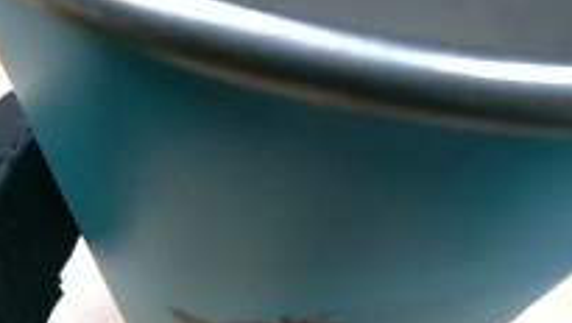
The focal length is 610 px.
Camera distance of pixel column 29, row 187? Roughly is fine. Write numbers in words.
Answer: Eight centimetres.
So how far away from us is pixel column 4, row 254 in this picture? Roughly is fine. Write numbers in words.
Answer: Seven centimetres.
Compute the depth of pixel column 59, row 229 in camera coordinates. Roughly is fine. Write numbers in words.
Answer: Nine centimetres.
farther from camera: pixel column 40, row 235 or pixel column 1, row 73?
Answer: Pixel column 1, row 73.
Find the depth of pixel column 20, row 148. Roughly is fine. Write numbers in words.
Answer: Eight centimetres.
Report the depth value at pixel column 221, row 226. Roughly is fine. Write numbers in words.
Answer: Five centimetres.
